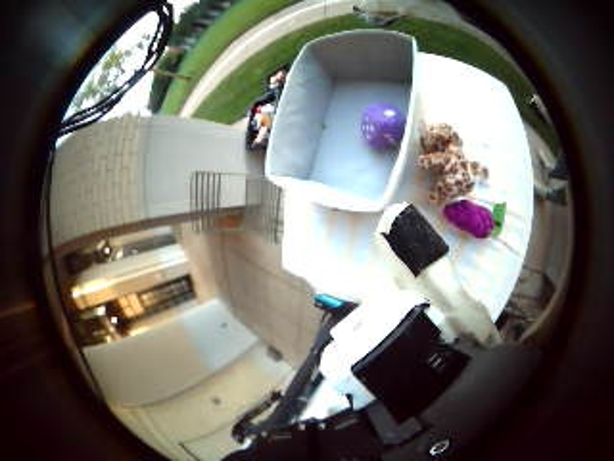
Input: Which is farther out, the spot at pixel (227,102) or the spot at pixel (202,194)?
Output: the spot at pixel (227,102)
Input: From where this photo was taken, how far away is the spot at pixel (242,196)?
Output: about 141.8 centimetres
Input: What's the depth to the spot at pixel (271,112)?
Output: about 109.4 centimetres
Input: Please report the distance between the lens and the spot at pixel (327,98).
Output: about 29.8 centimetres
